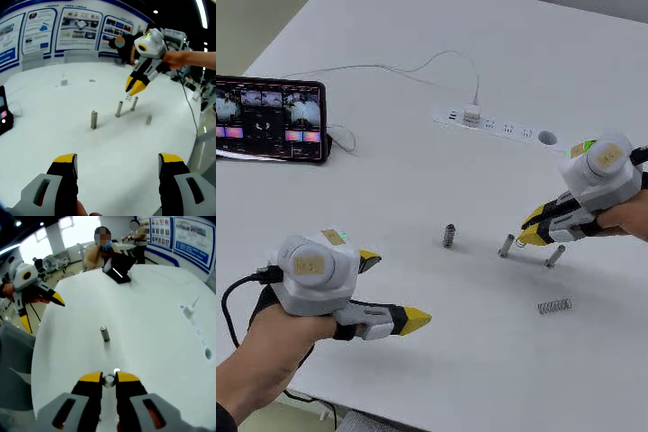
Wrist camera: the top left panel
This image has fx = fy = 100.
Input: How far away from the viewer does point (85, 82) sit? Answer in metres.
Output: approx. 0.515m
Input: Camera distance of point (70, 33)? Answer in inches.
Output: approx. 55.9in
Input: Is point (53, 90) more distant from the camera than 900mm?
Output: no
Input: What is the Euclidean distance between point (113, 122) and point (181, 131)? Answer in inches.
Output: approx. 11.2in
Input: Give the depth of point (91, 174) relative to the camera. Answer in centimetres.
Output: approx. 15.8cm
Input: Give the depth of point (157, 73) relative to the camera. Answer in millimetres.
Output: approx. 212mm
